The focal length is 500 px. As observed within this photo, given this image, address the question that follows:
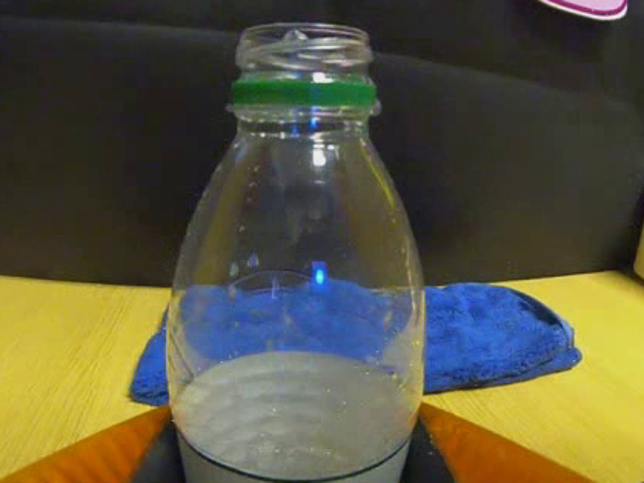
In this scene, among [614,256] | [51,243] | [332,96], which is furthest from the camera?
[614,256]

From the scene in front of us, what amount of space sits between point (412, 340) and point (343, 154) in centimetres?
4.7

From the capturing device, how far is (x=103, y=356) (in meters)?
0.335

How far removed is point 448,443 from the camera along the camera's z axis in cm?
11.6

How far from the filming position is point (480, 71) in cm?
39.4

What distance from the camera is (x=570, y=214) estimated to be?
512mm

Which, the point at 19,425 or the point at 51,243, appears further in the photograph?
the point at 51,243

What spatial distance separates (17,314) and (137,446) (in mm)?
326

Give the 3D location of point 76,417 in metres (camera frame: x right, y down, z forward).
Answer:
(-0.146, 0.127, 0.261)

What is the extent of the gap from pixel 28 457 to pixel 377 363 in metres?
0.235

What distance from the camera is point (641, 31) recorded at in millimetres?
407

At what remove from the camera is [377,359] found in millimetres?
97

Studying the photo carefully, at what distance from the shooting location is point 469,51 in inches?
15.01

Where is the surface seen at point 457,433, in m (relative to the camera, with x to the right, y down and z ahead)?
(0.036, 0.059, 0.122)

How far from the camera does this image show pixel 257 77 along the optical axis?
0.088 m

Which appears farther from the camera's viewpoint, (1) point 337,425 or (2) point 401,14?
(2) point 401,14

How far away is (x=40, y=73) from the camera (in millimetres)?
312

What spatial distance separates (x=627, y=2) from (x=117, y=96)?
502 millimetres

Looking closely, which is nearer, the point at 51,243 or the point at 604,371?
the point at 604,371

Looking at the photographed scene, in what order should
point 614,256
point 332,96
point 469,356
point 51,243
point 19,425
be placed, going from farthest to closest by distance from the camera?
point 614,256, point 51,243, point 469,356, point 19,425, point 332,96

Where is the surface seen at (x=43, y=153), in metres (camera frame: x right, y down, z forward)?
(-0.222, -0.075, 0.348)

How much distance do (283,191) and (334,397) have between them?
0.154ft

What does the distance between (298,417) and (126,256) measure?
1.203ft
